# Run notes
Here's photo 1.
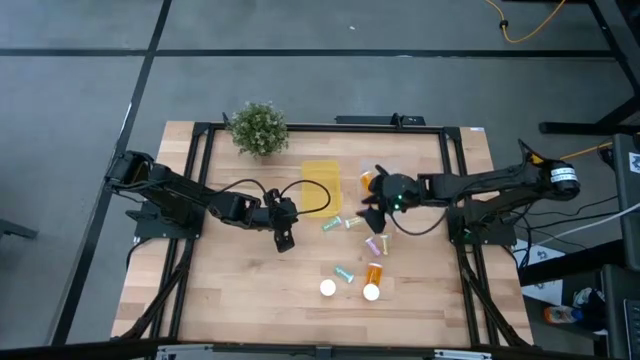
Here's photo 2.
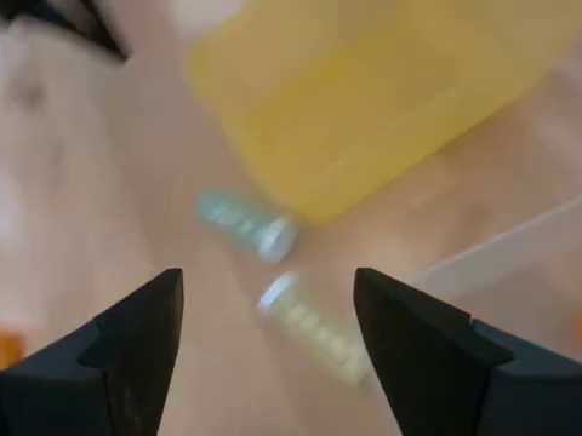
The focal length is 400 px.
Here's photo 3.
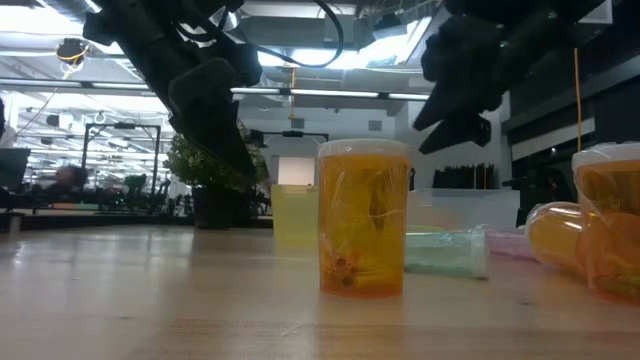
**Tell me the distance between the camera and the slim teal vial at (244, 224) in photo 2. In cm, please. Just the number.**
24.2

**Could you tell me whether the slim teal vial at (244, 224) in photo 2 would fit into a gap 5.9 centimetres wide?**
Yes.

